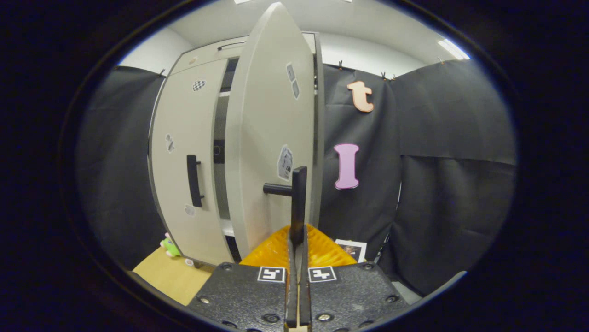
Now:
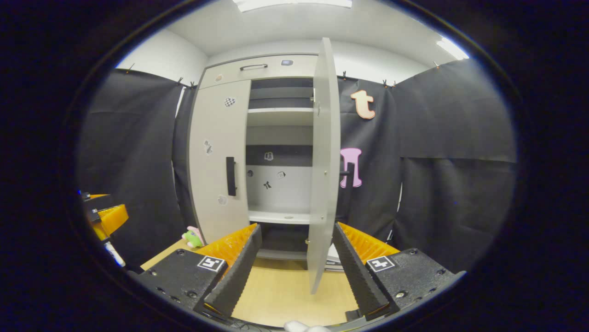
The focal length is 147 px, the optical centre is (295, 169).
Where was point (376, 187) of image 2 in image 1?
[374, 188]
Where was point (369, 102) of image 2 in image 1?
[367, 94]
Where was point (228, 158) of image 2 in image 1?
[189, 157]
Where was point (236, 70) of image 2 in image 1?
[213, 50]
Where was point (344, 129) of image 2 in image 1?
[340, 122]
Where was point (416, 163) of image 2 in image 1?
[417, 161]
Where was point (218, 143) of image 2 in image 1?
[181, 137]
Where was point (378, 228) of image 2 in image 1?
[375, 231]
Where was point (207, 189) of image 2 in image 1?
[172, 196]
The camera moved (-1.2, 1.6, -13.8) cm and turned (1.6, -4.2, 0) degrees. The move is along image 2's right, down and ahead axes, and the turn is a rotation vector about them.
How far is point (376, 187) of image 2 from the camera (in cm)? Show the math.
In image 1: (374, 188)
Lens distortion: too large to triangulate
Estimated depth ≈ 99.5 cm
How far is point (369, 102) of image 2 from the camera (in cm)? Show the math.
In image 1: (367, 94)
Lens distortion: too large to triangulate
Estimated depth ≈ 95.8 cm
